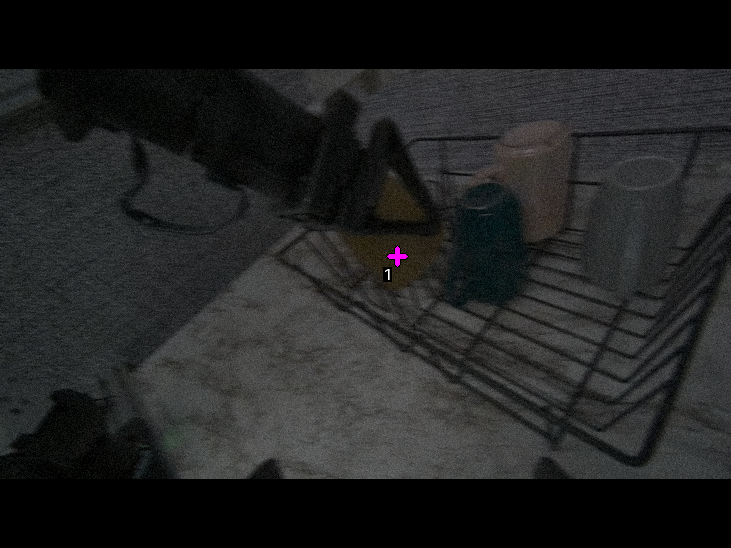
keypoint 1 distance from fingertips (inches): 6.3
